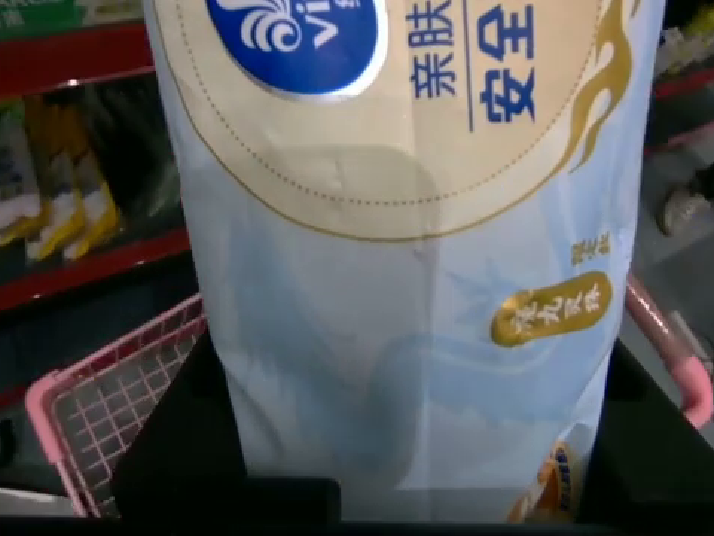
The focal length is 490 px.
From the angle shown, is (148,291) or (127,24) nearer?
(127,24)

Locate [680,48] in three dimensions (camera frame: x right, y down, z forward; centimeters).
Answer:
(76.4, -52.0, 118.6)

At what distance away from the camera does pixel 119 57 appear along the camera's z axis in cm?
43.5

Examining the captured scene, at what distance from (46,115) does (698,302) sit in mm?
1990

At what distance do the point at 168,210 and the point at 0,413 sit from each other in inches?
26.83

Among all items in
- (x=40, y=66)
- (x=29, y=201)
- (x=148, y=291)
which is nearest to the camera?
(x=40, y=66)

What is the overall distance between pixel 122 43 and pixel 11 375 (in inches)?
35.09

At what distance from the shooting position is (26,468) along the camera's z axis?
1046mm

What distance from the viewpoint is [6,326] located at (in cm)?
103.7

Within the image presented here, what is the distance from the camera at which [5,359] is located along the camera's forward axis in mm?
1029

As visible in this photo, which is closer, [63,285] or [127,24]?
[127,24]

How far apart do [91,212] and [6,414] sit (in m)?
0.641

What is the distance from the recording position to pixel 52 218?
0.709 m

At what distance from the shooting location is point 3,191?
0.682 metres

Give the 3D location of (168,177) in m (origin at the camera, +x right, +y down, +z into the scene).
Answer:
(-0.300, -0.142, 0.781)

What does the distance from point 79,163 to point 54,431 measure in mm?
431

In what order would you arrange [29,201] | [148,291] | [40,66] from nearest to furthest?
1. [40,66]
2. [29,201]
3. [148,291]

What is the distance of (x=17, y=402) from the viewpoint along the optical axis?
41.81 inches

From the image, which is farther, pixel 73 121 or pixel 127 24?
pixel 73 121

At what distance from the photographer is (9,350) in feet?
3.392

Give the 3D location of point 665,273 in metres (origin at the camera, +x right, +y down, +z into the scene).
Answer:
(1.085, 0.019, 1.768)

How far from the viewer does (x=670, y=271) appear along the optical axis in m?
1.777

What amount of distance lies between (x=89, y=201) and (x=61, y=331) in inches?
18.89
